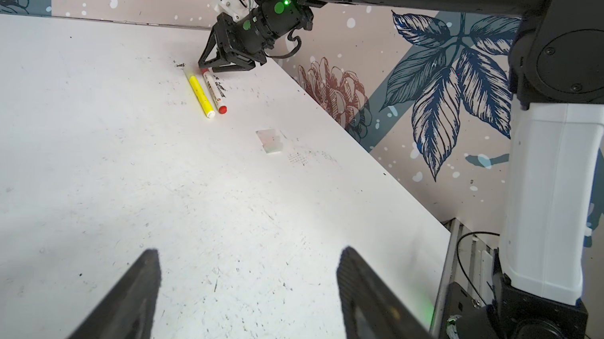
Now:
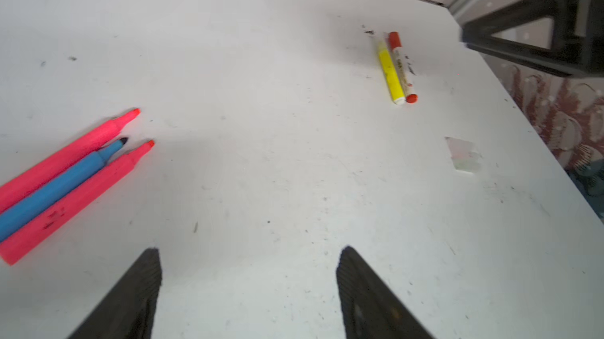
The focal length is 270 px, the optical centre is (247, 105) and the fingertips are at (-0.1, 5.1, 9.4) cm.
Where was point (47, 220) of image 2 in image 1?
out of view
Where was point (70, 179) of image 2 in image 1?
out of view
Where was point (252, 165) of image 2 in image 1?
[53, 225]
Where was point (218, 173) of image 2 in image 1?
[6, 251]
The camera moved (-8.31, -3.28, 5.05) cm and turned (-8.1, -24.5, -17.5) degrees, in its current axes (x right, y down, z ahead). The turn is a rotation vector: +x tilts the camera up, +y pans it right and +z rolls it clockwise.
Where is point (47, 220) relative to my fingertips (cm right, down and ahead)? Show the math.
In image 1: out of view, so can't triangulate
Estimated depth ≈ 18.3 cm
Right of the camera ≈ -13.6 cm
Down from the camera ≈ 7.3 cm
From the fingertips = (right, down, depth) − fingertips = (-13.6, 7.3, 18.3) − (-0.1, 5.1, 9.4) = (-13.5, 2.2, 8.9) cm
If I closed now, would that point be between the fingertips? no
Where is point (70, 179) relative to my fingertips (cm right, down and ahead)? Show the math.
In image 1: out of view, so can't triangulate
Estimated depth ≈ 20.0 cm
Right of the camera ≈ -13.2 cm
Down from the camera ≈ 5.1 cm
From the fingertips = (right, down, depth) − fingertips = (-13.2, 5.1, 20.0) − (-0.1, 5.1, 9.4) = (-13.1, 0.0, 10.6) cm
If I closed now, would that point be between the fingertips? no
